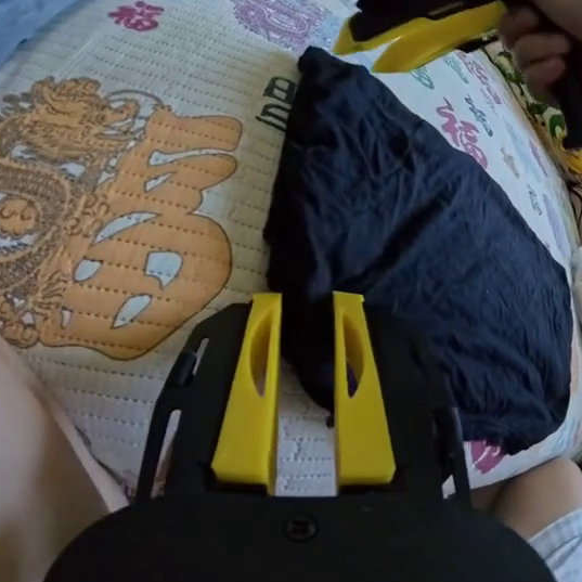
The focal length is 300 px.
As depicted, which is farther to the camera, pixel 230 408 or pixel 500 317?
pixel 500 317

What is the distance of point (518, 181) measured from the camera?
17.99 inches

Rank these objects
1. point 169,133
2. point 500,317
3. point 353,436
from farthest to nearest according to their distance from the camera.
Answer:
point 500,317 → point 169,133 → point 353,436

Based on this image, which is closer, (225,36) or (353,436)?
(353,436)

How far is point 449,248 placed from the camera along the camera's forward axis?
255 millimetres

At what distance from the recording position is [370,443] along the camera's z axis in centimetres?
6.6

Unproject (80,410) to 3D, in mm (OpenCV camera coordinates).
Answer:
(-107, 60, 127)

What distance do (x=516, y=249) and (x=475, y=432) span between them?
0.24 m

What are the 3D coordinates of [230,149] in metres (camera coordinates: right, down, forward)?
(-0.042, -0.097, 0.193)

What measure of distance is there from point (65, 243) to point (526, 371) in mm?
428

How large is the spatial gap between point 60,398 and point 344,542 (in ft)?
0.49

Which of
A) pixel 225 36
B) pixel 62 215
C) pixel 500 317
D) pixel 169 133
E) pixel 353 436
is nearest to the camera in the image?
pixel 353 436

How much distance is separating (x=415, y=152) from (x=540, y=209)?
1.602ft

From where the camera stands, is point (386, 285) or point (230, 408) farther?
point (386, 285)

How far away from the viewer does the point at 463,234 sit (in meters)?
0.27

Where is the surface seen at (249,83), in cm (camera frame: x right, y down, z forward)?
(-3.6, -16.9, 21.5)

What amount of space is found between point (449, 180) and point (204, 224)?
0.24m

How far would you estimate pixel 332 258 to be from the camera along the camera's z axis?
18.5 centimetres

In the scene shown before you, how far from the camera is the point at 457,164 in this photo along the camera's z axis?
0.922 feet

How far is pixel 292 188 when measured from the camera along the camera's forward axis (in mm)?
191

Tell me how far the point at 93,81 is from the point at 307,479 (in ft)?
0.99

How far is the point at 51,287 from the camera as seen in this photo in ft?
0.43

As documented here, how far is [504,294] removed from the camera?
0.28m
